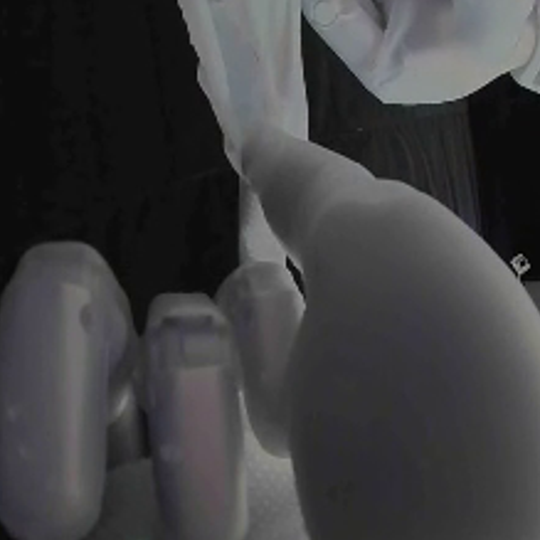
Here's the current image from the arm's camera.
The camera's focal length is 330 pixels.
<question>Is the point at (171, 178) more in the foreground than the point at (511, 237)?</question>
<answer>yep</answer>
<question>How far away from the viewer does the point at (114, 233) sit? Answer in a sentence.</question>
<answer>The depth is 19.0 inches.</answer>
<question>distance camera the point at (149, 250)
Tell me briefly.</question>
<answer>Roughly 20.5 inches from the viewpoint.</answer>
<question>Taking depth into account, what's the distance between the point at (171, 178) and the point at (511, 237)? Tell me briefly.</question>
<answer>103.0 inches</answer>
